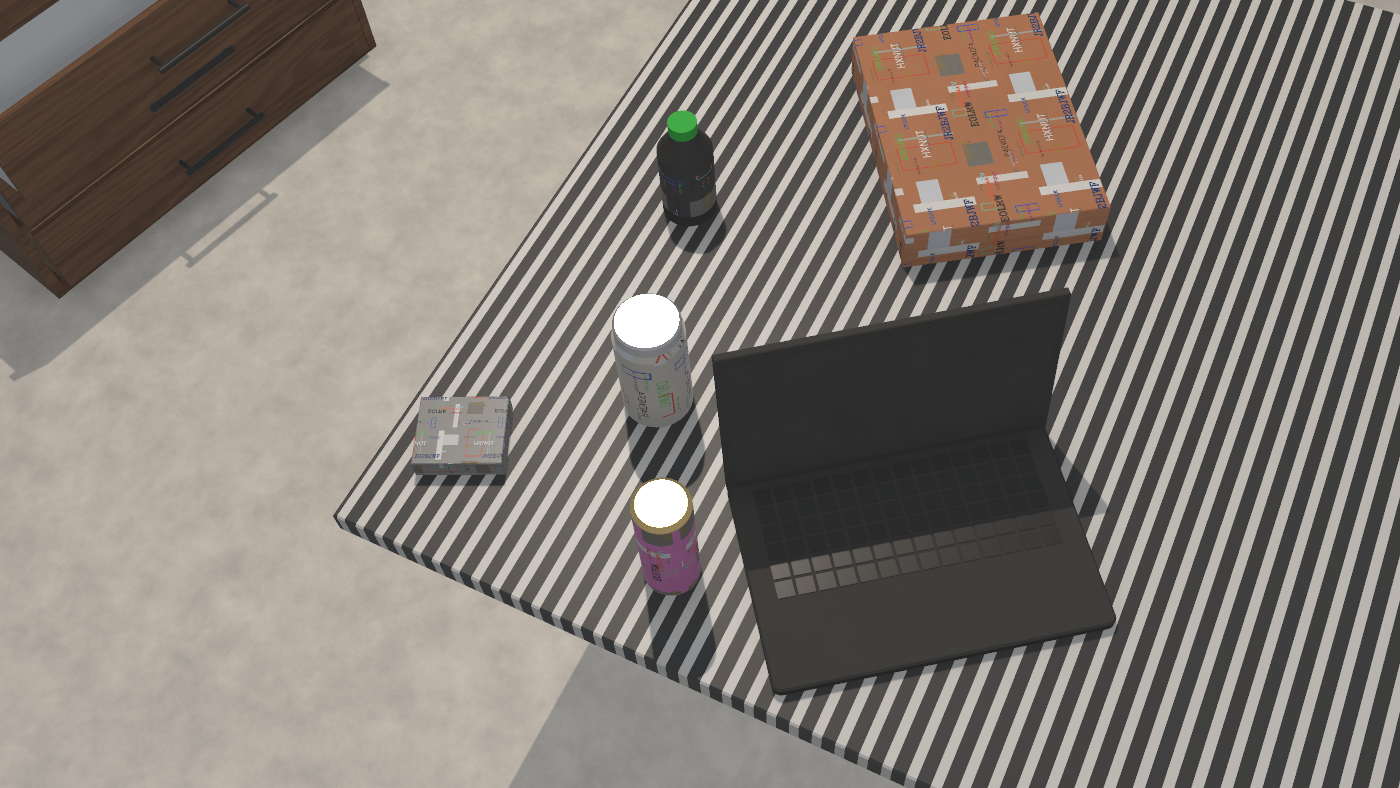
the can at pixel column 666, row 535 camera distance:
117 centimeters
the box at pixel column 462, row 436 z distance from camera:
135 centimeters
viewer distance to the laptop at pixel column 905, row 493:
130 centimeters
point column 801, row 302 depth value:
144 centimeters
